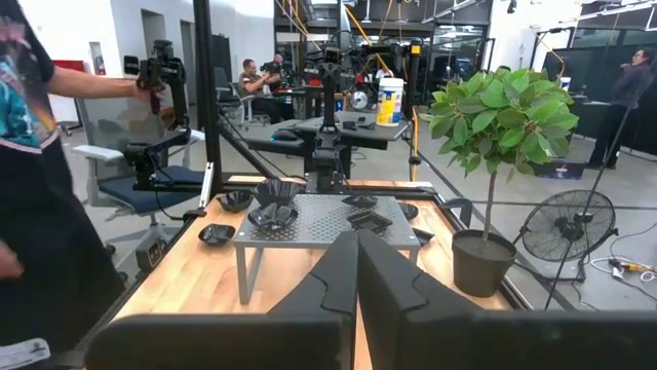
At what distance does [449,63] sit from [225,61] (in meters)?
3.54

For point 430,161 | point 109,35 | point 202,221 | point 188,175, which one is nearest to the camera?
point 202,221

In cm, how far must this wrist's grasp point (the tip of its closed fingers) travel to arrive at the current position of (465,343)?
6.8

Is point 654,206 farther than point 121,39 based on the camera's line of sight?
No

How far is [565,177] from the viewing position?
4006 millimetres

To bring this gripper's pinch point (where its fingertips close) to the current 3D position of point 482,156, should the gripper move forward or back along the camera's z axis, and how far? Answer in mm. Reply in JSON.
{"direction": "forward", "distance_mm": 431}

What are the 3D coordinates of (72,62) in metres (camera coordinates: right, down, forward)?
(-3.645, -1.805, 4.751)

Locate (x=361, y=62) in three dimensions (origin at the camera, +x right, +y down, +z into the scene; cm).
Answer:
(17.8, -61.5, 163.5)

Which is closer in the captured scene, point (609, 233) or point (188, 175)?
point (188, 175)

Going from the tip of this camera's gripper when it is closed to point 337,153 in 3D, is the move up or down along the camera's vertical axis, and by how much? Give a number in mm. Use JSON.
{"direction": "up", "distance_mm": 130}

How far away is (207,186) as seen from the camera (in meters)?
1.03

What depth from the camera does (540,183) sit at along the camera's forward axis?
3758 mm

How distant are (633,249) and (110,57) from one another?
6.76 metres

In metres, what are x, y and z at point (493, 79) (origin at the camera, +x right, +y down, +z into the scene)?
(0.260, -0.168, 0.514)

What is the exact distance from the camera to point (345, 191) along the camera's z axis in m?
1.11

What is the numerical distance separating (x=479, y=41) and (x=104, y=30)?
221.88 inches

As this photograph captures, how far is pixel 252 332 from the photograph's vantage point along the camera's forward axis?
3.5cm

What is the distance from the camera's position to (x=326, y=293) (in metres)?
0.06

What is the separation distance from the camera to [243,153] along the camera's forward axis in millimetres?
1058

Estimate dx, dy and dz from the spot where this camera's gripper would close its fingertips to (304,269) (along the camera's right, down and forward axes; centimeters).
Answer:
(-5.6, 15.8, 60.8)

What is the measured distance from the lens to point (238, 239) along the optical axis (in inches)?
22.01

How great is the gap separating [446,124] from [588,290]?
7.192 ft

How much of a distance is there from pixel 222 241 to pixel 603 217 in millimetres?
2316

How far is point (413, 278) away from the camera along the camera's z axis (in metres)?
0.07

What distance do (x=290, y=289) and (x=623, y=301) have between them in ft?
7.58

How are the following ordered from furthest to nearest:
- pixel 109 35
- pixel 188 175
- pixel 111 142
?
1. pixel 109 35
2. pixel 111 142
3. pixel 188 175

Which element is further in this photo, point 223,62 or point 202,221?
point 223,62
